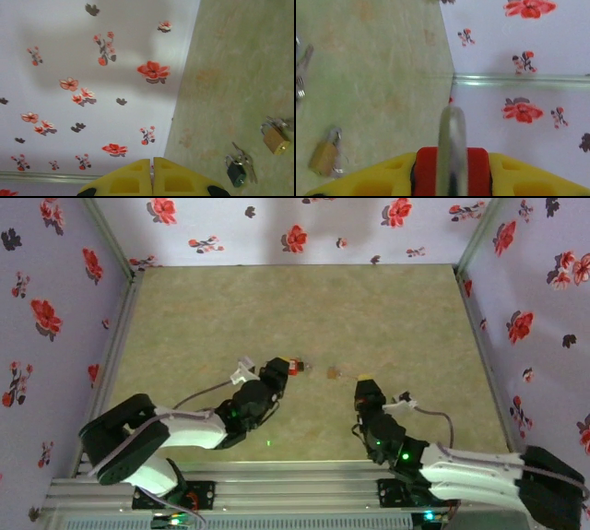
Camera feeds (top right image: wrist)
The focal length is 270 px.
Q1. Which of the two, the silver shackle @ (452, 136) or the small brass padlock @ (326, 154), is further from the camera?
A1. the small brass padlock

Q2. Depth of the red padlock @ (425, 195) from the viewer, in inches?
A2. ~2.6 inches

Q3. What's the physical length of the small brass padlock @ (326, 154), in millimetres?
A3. ~46 millimetres

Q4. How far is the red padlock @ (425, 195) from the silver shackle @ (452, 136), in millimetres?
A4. ~17 millimetres

